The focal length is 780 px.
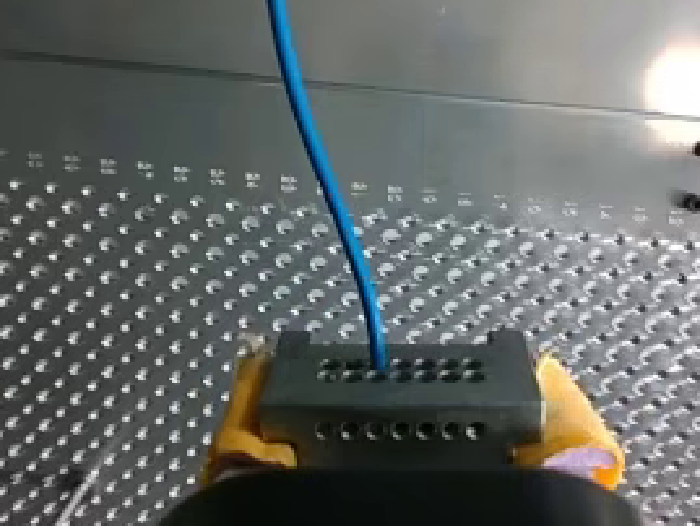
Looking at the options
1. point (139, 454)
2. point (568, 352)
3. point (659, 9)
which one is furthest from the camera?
point (139, 454)

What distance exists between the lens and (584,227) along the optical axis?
1.445 ft

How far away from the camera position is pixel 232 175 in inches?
17.41

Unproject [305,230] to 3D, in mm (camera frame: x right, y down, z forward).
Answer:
(-25, -19, 449)

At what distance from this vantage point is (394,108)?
0.426 metres

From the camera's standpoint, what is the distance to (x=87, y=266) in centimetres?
46.2

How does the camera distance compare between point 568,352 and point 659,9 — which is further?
point 568,352

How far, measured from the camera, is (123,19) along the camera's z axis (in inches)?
16.56

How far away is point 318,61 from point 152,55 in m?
0.088

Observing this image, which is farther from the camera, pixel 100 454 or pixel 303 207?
pixel 100 454

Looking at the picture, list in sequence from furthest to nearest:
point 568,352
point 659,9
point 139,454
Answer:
point 139,454 > point 568,352 > point 659,9

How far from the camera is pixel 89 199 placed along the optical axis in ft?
1.477

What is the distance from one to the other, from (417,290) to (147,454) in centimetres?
20.1

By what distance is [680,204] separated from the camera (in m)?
0.434

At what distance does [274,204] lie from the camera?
44.6 cm

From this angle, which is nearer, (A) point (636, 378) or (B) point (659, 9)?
(B) point (659, 9)

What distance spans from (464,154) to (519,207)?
1.71 inches

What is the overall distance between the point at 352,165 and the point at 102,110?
0.138 metres

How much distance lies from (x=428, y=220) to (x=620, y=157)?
111 millimetres

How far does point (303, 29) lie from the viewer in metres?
0.417

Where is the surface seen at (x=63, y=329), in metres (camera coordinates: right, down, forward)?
(-0.169, 0.040, 0.475)

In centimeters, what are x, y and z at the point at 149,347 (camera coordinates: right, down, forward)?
(-12.0, 5.1, 47.6)

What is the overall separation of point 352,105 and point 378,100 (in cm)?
1.4
